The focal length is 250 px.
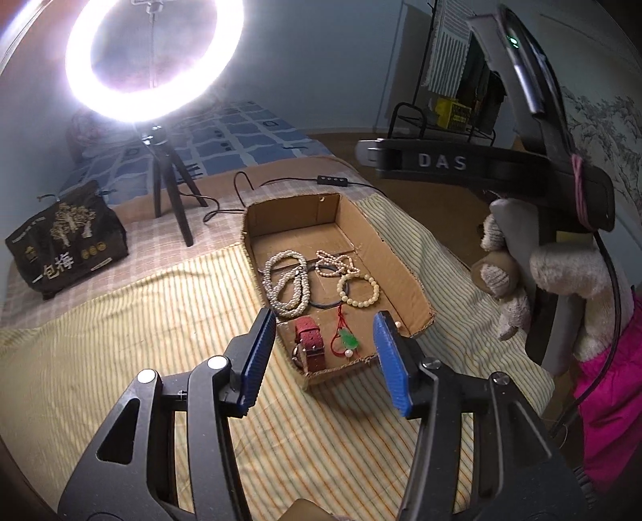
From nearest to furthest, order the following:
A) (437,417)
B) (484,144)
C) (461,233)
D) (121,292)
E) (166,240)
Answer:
1. (437,417)
2. (121,292)
3. (166,240)
4. (461,233)
5. (484,144)

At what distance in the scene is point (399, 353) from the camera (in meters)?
0.082

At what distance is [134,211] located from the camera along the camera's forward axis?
423 millimetres

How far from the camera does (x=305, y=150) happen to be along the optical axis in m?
0.733

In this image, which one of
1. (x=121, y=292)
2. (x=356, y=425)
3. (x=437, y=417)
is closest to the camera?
(x=437, y=417)

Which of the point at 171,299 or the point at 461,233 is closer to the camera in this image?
the point at 171,299

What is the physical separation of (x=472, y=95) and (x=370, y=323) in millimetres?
2428

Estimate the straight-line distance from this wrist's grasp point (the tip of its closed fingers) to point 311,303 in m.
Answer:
0.191

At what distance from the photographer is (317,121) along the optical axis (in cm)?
176.7

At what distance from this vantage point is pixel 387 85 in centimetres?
174.9

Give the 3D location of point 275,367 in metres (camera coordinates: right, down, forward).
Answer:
(-0.053, 0.130, 0.257)

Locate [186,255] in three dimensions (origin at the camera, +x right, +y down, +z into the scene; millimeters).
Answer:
(-220, 3, 360)

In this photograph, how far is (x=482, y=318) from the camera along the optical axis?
332mm

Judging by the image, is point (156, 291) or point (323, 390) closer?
point (323, 390)

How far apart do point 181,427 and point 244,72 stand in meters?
1.742

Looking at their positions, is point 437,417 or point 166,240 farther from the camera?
point 166,240

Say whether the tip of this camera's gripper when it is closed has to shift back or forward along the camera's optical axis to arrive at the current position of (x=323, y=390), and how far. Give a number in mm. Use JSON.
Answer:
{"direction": "forward", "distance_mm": 113}

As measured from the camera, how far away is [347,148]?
1.659 metres

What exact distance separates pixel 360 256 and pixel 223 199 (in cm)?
30.1

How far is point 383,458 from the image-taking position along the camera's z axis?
19.0cm

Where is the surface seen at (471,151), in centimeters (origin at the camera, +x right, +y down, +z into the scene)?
(6.7, -4.6, 9.0)

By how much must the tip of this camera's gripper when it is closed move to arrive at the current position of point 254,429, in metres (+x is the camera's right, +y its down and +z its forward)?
(-0.070, 0.149, 0.073)

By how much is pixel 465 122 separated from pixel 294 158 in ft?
6.801

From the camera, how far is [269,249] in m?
0.378

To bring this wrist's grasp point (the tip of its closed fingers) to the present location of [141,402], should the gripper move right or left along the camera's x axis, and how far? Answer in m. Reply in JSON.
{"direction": "left", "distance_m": 0.057}

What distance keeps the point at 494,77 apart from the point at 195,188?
8.042ft

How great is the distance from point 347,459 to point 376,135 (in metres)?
2.243
